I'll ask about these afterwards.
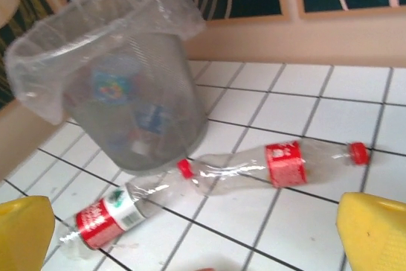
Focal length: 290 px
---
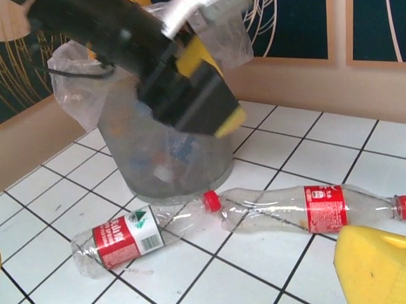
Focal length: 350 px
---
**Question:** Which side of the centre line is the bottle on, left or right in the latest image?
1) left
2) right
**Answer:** 1

